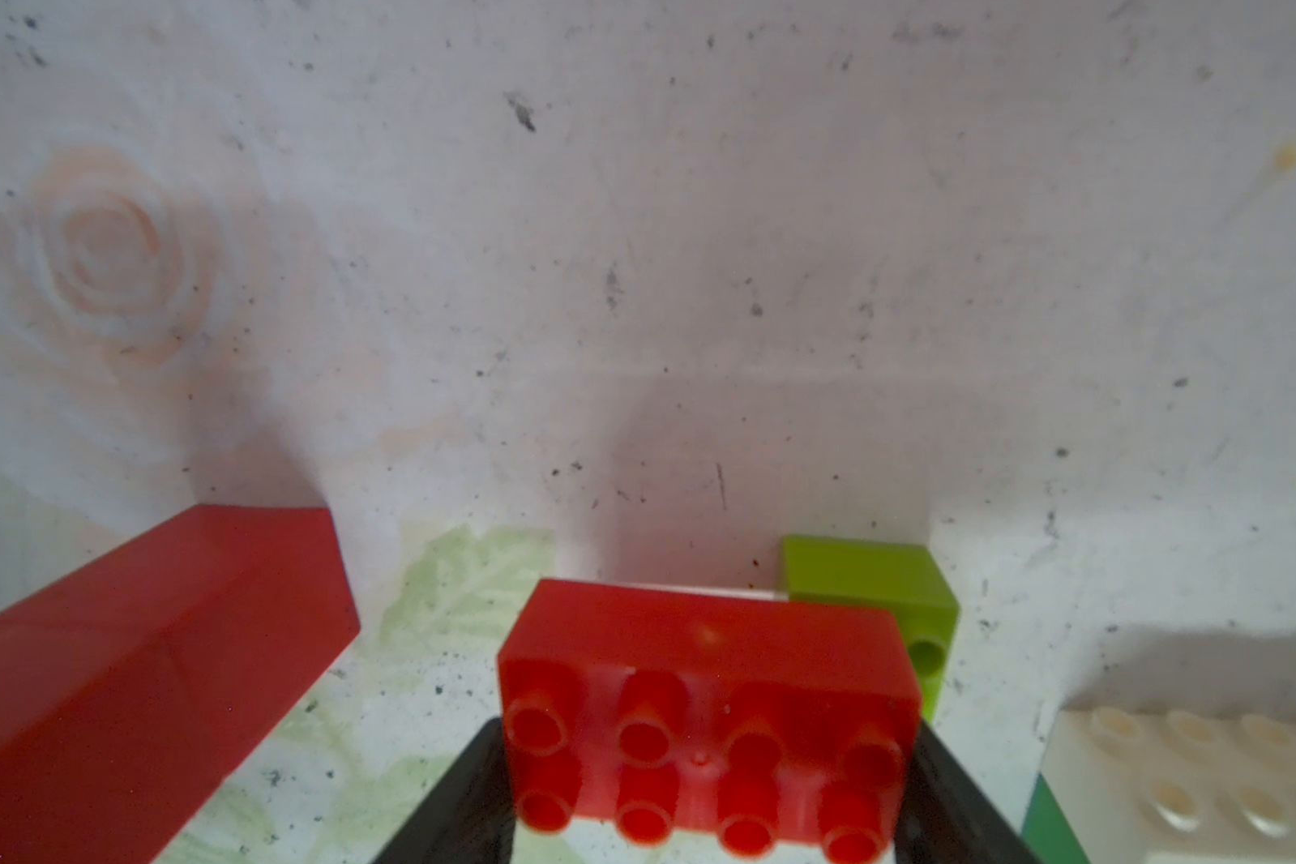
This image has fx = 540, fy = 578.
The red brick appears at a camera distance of 3.2 inches.
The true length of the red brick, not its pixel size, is 2.4 inches.
